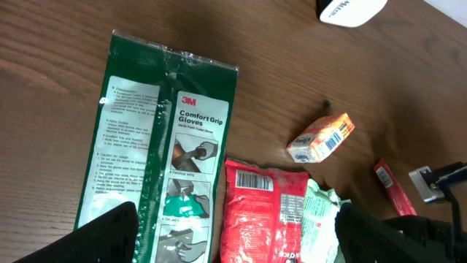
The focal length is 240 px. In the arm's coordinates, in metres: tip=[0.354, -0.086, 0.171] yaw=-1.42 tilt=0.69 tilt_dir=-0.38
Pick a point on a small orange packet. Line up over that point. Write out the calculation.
Small orange packet: at (325, 134)
Spot straight below the gripper: (172, 182)
Error right in the image ~ 0.169 m
Error up in the image ~ 0.054 m
Image right, in the arm's axes = (cos(yaw), sin(yaw)) = (cos(-1.42), sin(-1.42)) = (0.150, -0.989)
Image up, in the arm's axes = (-sin(yaw), cos(yaw)) = (0.989, 0.150)
Move = error right * image right + error up * image up = 0.169 * (0.150, -0.989) + 0.054 * (0.989, 0.150) = (0.079, -0.159) m
Target = tip + move = (0.354, -0.086) + (0.079, -0.159) = (0.433, -0.245) m
Length of the move = sqrt(0.079**2 + (-0.159)**2) = 0.178 m
Lined up before moving (within 0.02 m)? 0.178 >= 0.02, so no
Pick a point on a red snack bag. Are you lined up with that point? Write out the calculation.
Red snack bag: at (263, 209)
Spot straight below the gripper: (172, 182)
Error right in the image ~ 0.097 m
Error up in the image ~ -0.030 m
Image right, in the arm's axes = (cos(yaw), sin(yaw)) = (cos(-1.42), sin(-1.42)) = (0.150, -0.989)
Image up, in the arm's axes = (-sin(yaw), cos(yaw)) = (0.989, 0.150)
Move = error right * image right + error up * image up = 0.097 * (0.150, -0.989) + (-0.030) * (0.989, 0.150) = (-0.015, -0.100) m
Target = tip + move = (0.354, -0.086) + (-0.015, -0.100) = (0.339, -0.186) m
Length of the move = sqrt((-0.015)**2 + (-0.100)**2) = 0.101 m
Lined up (within 0.02 m)? 0.101 >= 0.02, so no
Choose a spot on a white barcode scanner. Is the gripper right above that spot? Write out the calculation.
White barcode scanner: at (344, 13)
Spot straight below the gripper: (172, 182)
Error right in the image ~ 0.226 m
Error up in the image ~ 0.233 m
Image right, in the arm's axes = (cos(yaw), sin(yaw)) = (cos(-1.42), sin(-1.42)) = (0.150, -0.989)
Image up, in the arm's axes = (-sin(yaw), cos(yaw)) = (0.989, 0.150)
Move = error right * image right + error up * image up = 0.226 * (0.150, -0.989) + 0.233 * (0.989, 0.150) = (0.264, -0.189) m
Target = tip + move = (0.354, -0.086) + (0.264, -0.189) = (0.618, -0.275) m
Length of the move = sqrt(0.264**2 + (-0.189)**2) = 0.325 m
Lined up (within 0.02 m)? 0.325 >= 0.02, so no
